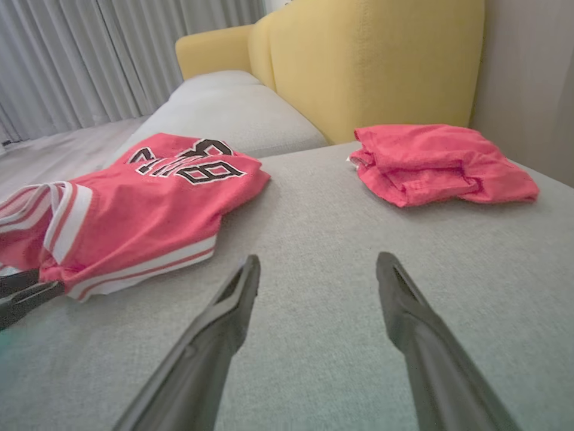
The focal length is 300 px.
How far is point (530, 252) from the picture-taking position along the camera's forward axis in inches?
8.67

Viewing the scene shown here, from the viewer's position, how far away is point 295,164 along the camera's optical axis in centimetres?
43.3

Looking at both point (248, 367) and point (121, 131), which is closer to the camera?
point (248, 367)

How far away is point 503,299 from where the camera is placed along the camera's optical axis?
0.620 ft

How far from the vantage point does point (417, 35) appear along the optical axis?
1.852 feet

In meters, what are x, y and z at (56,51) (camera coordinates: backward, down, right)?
(-3.120, -1.612, -2.263)

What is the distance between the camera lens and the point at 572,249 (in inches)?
8.53

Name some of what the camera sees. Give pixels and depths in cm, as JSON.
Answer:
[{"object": "jersey", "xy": [152, 203], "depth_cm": 24.8}]

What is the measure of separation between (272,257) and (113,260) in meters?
0.118

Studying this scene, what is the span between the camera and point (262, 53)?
1.731 metres

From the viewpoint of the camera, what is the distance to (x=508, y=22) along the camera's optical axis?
0.547 metres

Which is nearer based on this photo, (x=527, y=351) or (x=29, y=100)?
(x=527, y=351)

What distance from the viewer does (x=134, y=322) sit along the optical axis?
21.6cm

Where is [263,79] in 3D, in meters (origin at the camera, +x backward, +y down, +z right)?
(-1.866, -0.817, -0.138)

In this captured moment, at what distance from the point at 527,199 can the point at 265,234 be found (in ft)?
0.851

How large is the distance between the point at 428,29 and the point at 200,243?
0.603 meters

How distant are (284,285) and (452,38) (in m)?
0.630

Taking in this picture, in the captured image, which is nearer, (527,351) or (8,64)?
(527,351)
